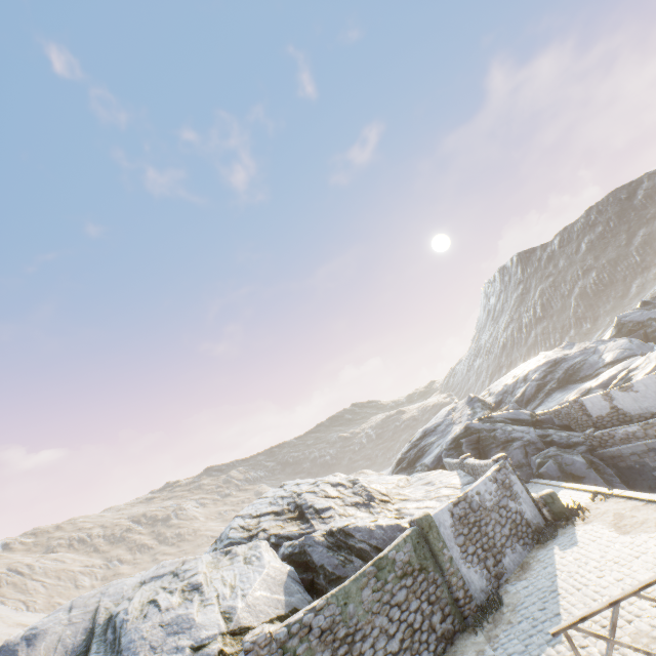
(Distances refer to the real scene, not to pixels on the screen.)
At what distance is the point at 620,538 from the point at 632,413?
39.9 feet

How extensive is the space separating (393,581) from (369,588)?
87 centimetres

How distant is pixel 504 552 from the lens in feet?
40.6

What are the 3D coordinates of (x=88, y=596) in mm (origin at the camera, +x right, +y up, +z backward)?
(-9155, -10253, -12547)

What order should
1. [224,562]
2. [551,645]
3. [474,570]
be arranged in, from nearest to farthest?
[551,645] < [474,570] < [224,562]

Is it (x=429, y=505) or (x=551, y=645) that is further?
(x=429, y=505)

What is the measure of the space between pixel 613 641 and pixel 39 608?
11764 cm

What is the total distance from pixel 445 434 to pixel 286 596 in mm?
23387

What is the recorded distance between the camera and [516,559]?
12445 millimetres

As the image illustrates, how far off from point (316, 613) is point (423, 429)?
90.9ft

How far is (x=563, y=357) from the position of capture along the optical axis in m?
33.9

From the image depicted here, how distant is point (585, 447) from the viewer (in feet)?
68.7

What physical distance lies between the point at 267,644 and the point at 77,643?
707 centimetres

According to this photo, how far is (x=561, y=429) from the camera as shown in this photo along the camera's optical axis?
23.4 metres

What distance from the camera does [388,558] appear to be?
1050 centimetres

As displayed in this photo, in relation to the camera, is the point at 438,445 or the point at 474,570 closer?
the point at 474,570

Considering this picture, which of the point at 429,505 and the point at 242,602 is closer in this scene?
the point at 242,602

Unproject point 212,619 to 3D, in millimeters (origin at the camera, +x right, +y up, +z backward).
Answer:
(-3293, -8328, -9367)

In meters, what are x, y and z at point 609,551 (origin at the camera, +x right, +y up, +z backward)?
(9.02, -7.18, -10.52)

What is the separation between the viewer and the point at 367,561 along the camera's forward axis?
12414 mm

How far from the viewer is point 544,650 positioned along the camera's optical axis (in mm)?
8070

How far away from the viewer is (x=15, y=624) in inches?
1204

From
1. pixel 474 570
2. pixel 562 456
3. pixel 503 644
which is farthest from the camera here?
pixel 562 456
